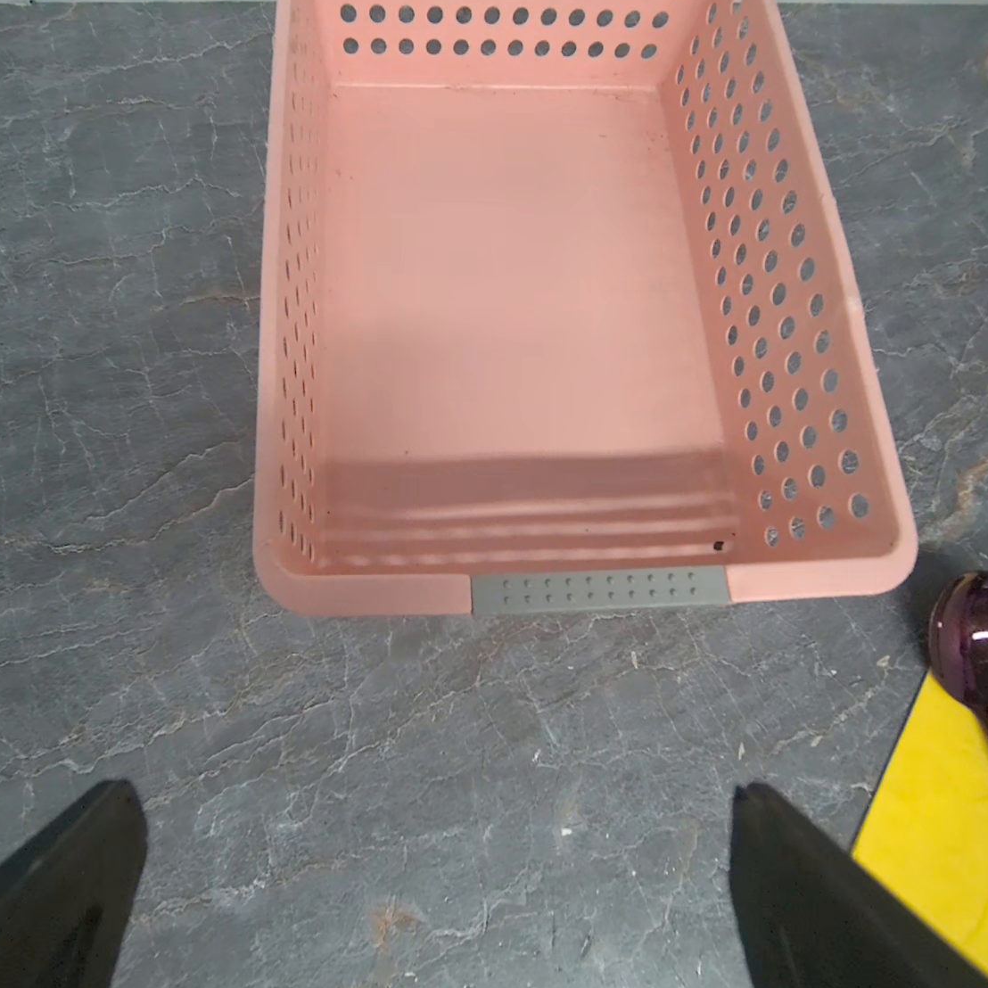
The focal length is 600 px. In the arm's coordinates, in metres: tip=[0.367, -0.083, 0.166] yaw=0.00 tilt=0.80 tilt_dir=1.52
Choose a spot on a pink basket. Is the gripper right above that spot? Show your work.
Pink basket: pixel (769, 267)
Where the gripper would land: (406, 749)
Offset right in the picture ≈ 0.154 m
Offset up in the picture ≈ 0.182 m
Picture right, in the arm's axes = (cos(yaw), sin(yaw)) = (cos(0.00), sin(0.00)) = (1.000, 0.000)
Picture up, in the arm's axes = (-sin(yaw), cos(yaw)) = (0.000, 1.000)
Move = offset right · picture right + offset up · picture up = 0.154 · (1.000, 0.000) + 0.182 · (0.000, 1.000) = (0.154, 0.182) m
Target = tip + move = (0.367, -0.083) + (0.154, 0.182) = (0.521, 0.099) m
Length of the move = √(0.154² + 0.182²) = 0.238 m
Lined up (within 0.02 m)? 0.238 ≥ 0.02, so no
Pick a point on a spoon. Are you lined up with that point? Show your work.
Spoon: pixel (971, 638)
Where the gripper would land: (406, 749)
Offset right in the picture ≈ 0.234 m
Offset up in the picture ≈ 0.039 m
Picture right, in the arm's axes = (cos(yaw), sin(yaw)) = (cos(0.00), sin(0.00)) = (1.000, 0.000)
Picture up, in the arm's axes = (-sin(yaw), cos(yaw)) = (0.000, 1.000)
Move = offset right · picture right + offset up · picture up = 0.234 · (1.000, 0.000) + 0.039 · (0.000, 1.000) = (0.234, 0.039) m
Target = tip + move = (0.367, -0.083) + (0.234, 0.039) = (0.601, -0.044) m
Length of the move = √(0.234² + 0.039²) = 0.237 m
Lined up (within 0.02 m)? 0.237 ≥ 0.02, so no
